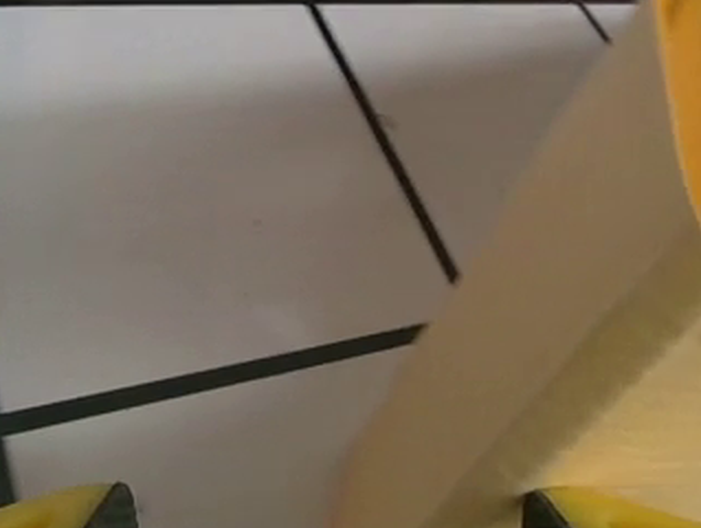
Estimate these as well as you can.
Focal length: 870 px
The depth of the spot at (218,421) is 155mm.
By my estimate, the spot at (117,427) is 148mm from the camera.
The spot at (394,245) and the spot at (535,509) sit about 107mm from each other.
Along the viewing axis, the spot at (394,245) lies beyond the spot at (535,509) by 102mm.
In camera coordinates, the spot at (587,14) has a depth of 278mm.
